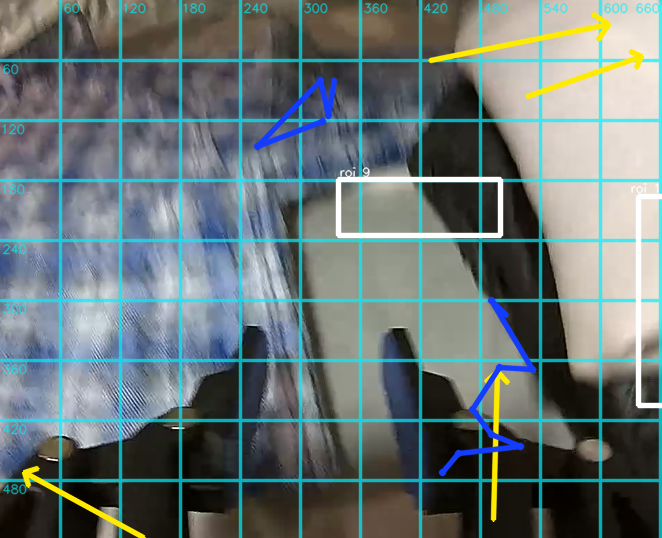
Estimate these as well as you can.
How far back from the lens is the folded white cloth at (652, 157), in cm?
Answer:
9.9 centimetres from the camera.
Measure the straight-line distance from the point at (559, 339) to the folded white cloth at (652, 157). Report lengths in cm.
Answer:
I get 7.9 centimetres.
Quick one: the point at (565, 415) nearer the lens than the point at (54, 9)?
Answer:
Yes.
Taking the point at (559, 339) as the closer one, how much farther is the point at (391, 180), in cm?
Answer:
Roughly 11.2 centimetres farther from the camera.
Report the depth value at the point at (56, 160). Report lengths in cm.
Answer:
I'd estimate 28.0 centimetres.
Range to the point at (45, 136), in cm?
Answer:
Roughly 30.5 centimetres from the viewpoint.
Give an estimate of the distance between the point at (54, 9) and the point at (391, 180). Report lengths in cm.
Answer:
Somewhere around 60.2 centimetres.
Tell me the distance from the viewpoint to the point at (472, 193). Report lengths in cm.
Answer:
20.3 centimetres.
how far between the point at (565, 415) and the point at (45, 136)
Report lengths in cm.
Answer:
That's roughly 42.6 centimetres.
